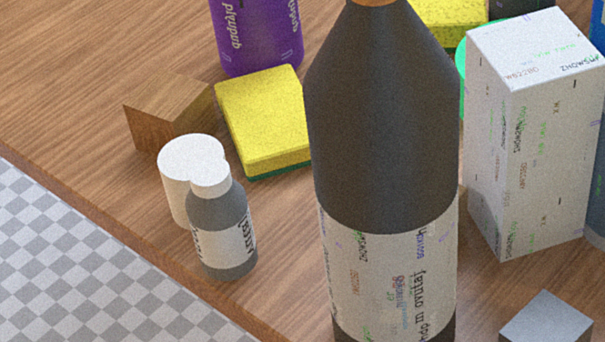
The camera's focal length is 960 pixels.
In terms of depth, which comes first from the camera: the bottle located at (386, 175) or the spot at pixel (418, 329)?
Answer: the bottle located at (386, 175)
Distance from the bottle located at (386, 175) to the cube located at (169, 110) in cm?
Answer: 33.3 cm
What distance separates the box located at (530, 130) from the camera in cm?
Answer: 63.9 cm
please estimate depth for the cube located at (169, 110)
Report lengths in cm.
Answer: 81.2 cm
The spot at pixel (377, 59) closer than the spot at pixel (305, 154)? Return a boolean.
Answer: true
